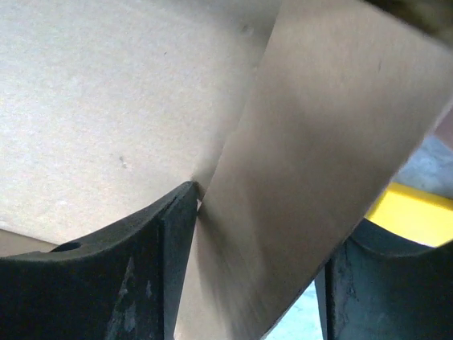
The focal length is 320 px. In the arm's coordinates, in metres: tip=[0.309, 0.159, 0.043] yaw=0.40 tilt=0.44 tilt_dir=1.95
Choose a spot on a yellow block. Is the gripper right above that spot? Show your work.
Yellow block: pixel (427, 219)
Going straight down, the gripper lands at: (256, 186)
Offset right in the picture ≈ 0.102 m
Offset up in the picture ≈ -0.038 m
Picture right, in the arm's axes = (cos(yaw), sin(yaw)) = (cos(0.40), sin(0.40)) = (0.921, 0.389)
Picture up, in the arm's axes = (-sin(yaw), cos(yaw)) = (-0.389, 0.921)
Move = offset right × picture right + offset up × picture up = 0.102 × (0.921, 0.389) + (-0.038) × (-0.389, 0.921) = (0.109, 0.005) m
New position = tip + move = (0.309, 0.159) + (0.109, 0.005) = (0.418, 0.164) m
Distance to move = √(0.109² + 0.005²) = 0.109 m
Lined up (within 0.02 m)? 0.109 ≥ 0.02, so no
